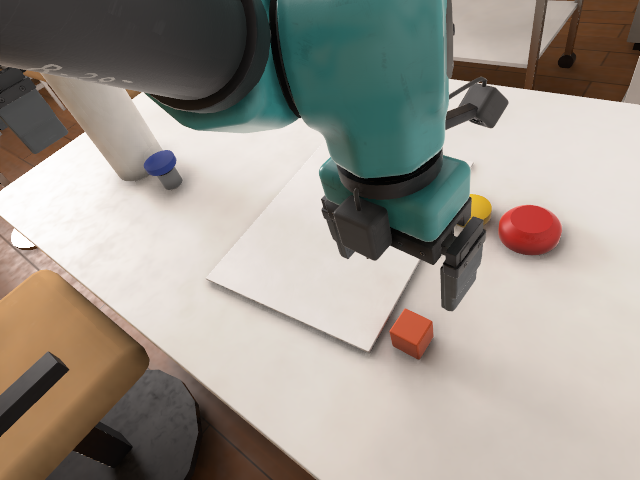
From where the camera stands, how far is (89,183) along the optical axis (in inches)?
33.40

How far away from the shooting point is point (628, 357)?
0.408 metres

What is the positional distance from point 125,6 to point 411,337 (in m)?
0.394

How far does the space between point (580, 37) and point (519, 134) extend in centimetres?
207.1

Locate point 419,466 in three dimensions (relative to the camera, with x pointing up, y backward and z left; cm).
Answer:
(-20.8, -38.8, -9.2)

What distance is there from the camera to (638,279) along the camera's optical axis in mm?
456

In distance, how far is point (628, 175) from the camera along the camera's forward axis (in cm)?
55.1

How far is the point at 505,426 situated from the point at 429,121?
0.311 meters

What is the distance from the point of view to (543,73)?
2.066 m

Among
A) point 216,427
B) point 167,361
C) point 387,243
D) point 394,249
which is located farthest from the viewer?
point 167,361

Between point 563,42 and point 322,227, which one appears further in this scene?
point 563,42

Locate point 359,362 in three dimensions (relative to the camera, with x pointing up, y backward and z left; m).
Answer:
(-0.136, -0.467, -0.044)

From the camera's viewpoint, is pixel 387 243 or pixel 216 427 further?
pixel 216 427

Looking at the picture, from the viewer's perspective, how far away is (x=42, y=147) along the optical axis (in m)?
0.412

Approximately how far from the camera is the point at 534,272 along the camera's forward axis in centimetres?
49.0

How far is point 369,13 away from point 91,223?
0.722 metres

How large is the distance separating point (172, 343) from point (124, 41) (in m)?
0.489

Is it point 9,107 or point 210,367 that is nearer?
point 9,107

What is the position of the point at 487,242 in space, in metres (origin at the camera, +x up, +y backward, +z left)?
(-0.003, -0.533, -0.212)

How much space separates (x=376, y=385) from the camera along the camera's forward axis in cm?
44.6

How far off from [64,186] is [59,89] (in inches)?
9.87

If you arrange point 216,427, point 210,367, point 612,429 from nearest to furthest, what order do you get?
point 612,429 → point 210,367 → point 216,427

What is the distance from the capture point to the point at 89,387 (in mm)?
825
